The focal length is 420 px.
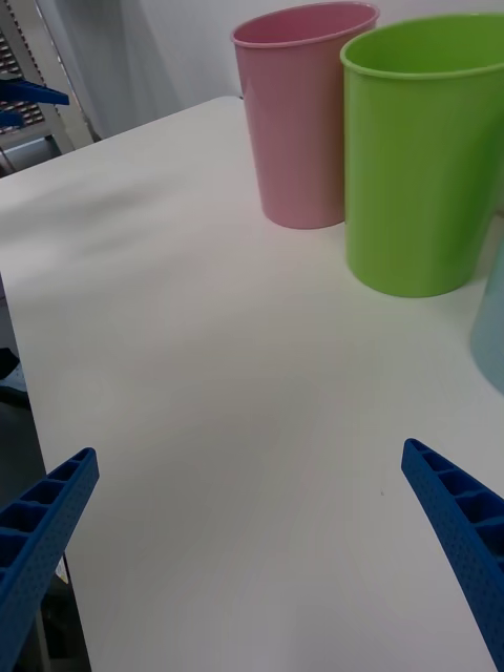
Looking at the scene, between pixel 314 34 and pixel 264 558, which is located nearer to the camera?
pixel 264 558

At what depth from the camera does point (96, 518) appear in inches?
13.36

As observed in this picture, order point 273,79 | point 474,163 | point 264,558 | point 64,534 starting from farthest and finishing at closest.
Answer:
point 273,79, point 474,163, point 264,558, point 64,534

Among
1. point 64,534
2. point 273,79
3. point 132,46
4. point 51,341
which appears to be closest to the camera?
point 64,534

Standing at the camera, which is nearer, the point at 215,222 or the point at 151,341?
the point at 151,341

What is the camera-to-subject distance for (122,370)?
1.461 feet

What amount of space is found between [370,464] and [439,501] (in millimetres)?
237

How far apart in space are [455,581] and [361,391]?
0.161m

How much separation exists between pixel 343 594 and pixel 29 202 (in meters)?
0.800

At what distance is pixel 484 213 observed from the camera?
38.4cm

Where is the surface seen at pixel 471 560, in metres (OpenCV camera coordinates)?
(0.050, 0.050, 0.092)

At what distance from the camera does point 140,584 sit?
301 mm

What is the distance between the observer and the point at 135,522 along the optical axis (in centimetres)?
33.2

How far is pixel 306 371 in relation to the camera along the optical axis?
408 millimetres

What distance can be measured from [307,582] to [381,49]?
18.73 inches

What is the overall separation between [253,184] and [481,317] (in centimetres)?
43.5

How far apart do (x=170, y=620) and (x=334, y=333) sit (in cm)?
29.0

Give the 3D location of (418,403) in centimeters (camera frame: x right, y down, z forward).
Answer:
(15.1, 5.7, 36.5)

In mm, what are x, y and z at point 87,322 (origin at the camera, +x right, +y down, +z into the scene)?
(-197, -20, 507)

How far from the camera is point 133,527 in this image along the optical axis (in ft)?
1.082

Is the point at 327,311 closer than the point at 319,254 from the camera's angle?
Yes

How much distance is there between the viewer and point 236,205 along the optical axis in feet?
2.093

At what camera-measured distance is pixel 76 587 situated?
1.003ft
